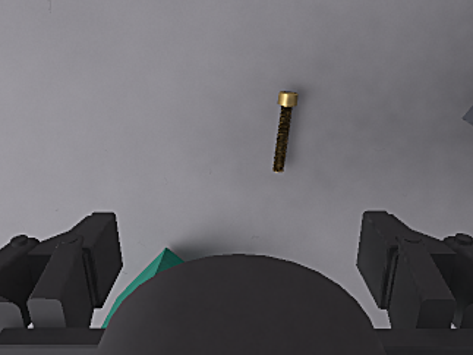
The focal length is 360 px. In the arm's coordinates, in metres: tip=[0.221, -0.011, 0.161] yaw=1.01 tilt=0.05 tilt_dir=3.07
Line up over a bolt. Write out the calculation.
Bolt: pixel (283, 128)
Spot straight below the gripper: (241, 180)
Error right in the picture ≈ 0.021 m
Error up in the picture ≈ 0.029 m
Picture right, in the arm's axes = (cos(yaw), sin(yaw)) = (cos(1.01), sin(1.01)) = (0.532, 0.847)
Picture up, in the arm's axes = (-sin(yaw), cos(yaw)) = (-0.847, 0.532)
Move = error right × picture right + error up × picture up = 0.021 × (0.532, 0.847) + 0.029 × (-0.847, 0.532) = (-0.013, 0.033) m
New position = tip + move = (0.221, -0.011) + (-0.013, 0.033) = (0.208, 0.022) m
Length of the move = √((-0.013)² + 0.033²) = 0.035 m
Lined up before moving (within 0.02 m)? 0.035 ≥ 0.02, so no
